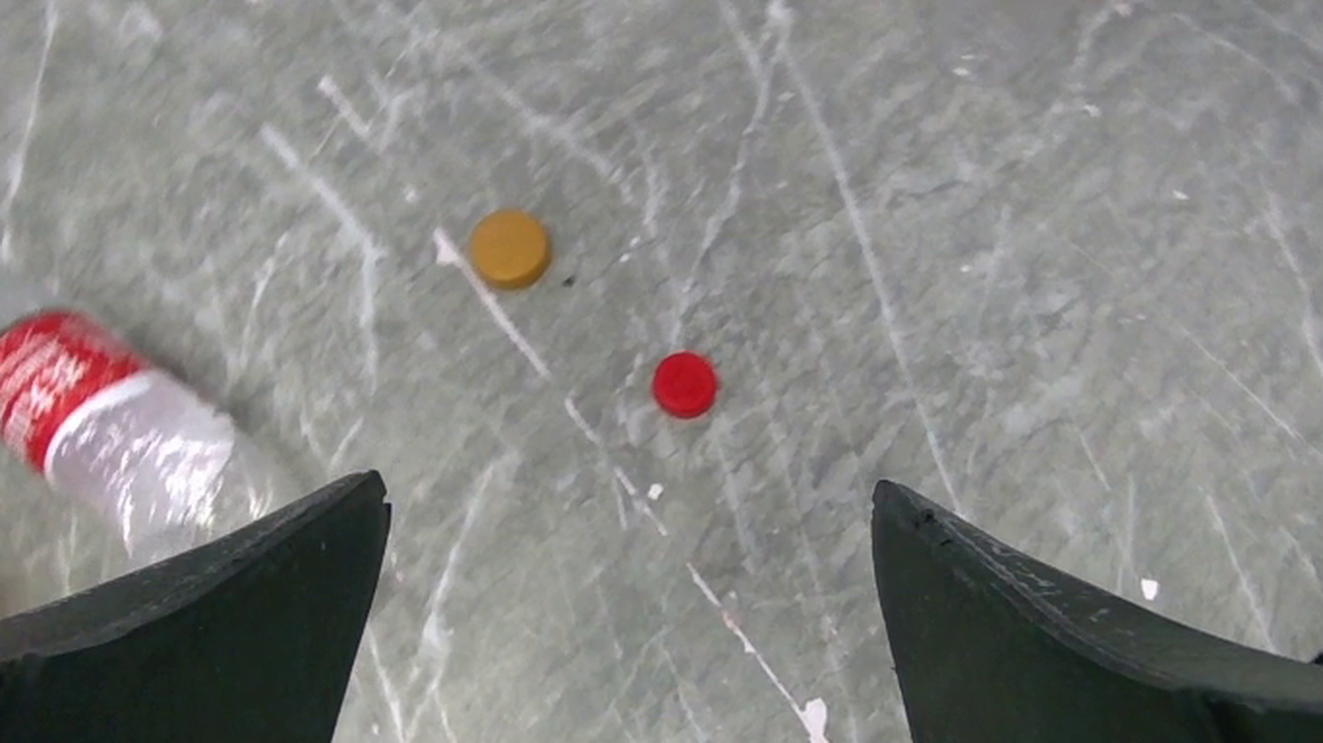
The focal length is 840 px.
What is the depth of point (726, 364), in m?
0.42
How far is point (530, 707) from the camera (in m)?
0.38
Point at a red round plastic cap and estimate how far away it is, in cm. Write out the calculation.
Pixel: (683, 382)
Edges: (684, 353), (684, 418)
Size in the image = 418 - 353 = 65 px
Physical size ~ 3.2 cm
Depth = focal length * physical size / size in the image = 840 * 3.2 / 65 = 41.4 cm
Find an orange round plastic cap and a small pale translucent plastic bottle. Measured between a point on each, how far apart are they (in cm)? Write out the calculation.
Orange round plastic cap: pixel (507, 238), depth ~ 42.0 cm
Small pale translucent plastic bottle: pixel (130, 445), depth ~ 34.6 cm
Offset in the image plane ~ 17.5 cm
Depth offset = 42.0 - 34.6 = 7.4 cm
Total distance = sqrt(offset in the image plane**2 + depth offset**2) = sqrt(17.5**2 + 7.4**2) = 19.0 cm
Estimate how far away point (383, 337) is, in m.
0.42
